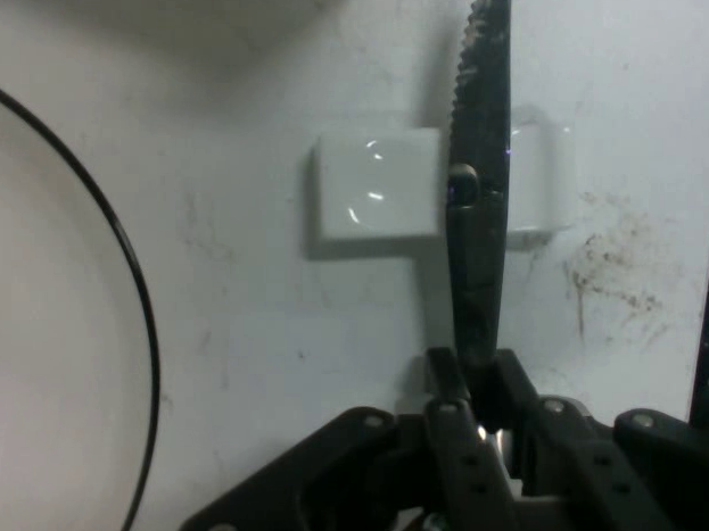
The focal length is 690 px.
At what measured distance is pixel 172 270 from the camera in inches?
7.86

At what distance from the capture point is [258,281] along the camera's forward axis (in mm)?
201

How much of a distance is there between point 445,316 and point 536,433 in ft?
0.242

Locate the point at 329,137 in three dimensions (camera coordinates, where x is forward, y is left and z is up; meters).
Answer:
(0.186, 0.007, 0.035)

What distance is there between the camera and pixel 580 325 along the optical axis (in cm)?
20.4

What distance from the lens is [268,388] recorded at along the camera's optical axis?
201mm

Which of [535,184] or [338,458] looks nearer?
[338,458]

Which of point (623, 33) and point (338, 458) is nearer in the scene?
point (338, 458)

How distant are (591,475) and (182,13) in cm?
16.3

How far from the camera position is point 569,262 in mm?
204

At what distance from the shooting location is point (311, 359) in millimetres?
202

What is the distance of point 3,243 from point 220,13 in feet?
0.294

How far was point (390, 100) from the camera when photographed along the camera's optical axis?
201 millimetres

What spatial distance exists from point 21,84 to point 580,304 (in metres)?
0.173

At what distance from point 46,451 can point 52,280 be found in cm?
4.9

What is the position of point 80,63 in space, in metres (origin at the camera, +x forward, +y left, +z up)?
(0.197, 0.078, 0.058)

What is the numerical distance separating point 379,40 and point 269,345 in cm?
9.5

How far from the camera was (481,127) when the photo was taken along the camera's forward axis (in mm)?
175

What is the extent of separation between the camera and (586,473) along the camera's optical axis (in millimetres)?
106

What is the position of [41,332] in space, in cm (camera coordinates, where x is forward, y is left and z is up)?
(19.7, 8.8, -1.9)

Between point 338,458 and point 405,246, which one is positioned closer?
point 338,458
